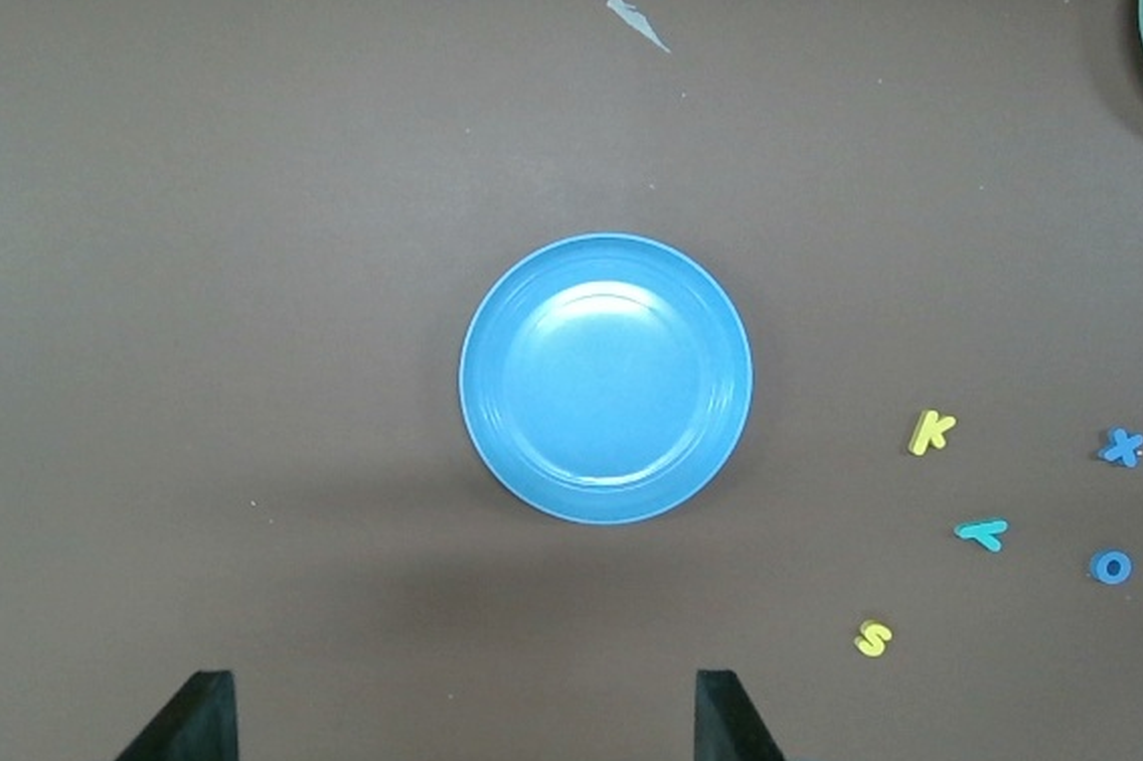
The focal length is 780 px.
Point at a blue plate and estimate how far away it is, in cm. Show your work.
Location: (606, 363)
Endpoints: (459, 378), (751, 378)
Span in the image = 751 − 459 = 292 px
True span ≈ 19.8 cm
Depth = focal length × true span / span in the image = 780 × 19.8 / 292 = 52.9 cm
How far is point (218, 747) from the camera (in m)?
0.142
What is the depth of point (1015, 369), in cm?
55.5
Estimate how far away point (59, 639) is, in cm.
56.5
